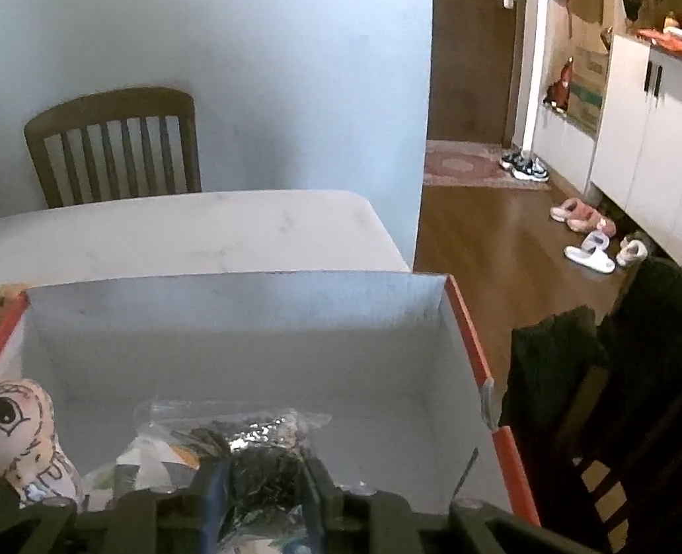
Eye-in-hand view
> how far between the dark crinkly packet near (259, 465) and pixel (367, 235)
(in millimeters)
Straight line: 423 millimeters.
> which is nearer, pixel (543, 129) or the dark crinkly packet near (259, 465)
That's the dark crinkly packet near (259, 465).
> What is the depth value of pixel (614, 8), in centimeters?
It's 183.8 centimeters away.
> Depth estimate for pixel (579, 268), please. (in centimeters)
190.6 centimeters, roughly.
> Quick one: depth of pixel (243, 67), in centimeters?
It's about 111.2 centimeters away.
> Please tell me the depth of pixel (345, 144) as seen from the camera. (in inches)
It's roughly 50.0 inches from the lens.
